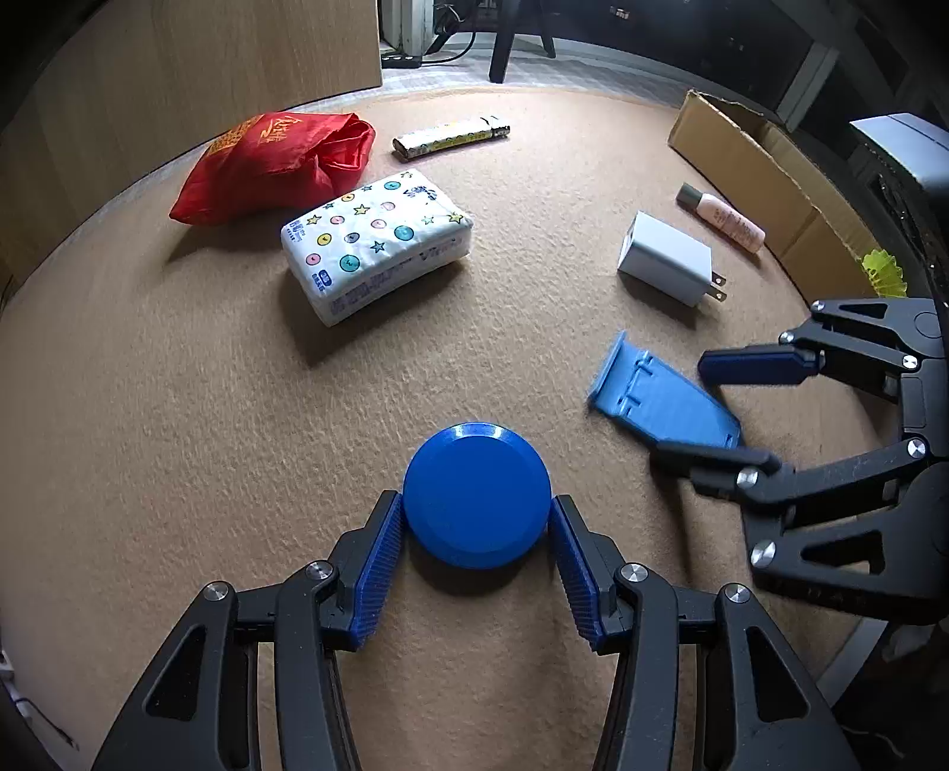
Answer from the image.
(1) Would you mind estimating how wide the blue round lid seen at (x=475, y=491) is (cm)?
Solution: 4.6 cm
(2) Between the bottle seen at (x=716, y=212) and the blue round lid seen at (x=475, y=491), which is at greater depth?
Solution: the bottle
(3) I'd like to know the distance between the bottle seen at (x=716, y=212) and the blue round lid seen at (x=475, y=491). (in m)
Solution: 0.241 m
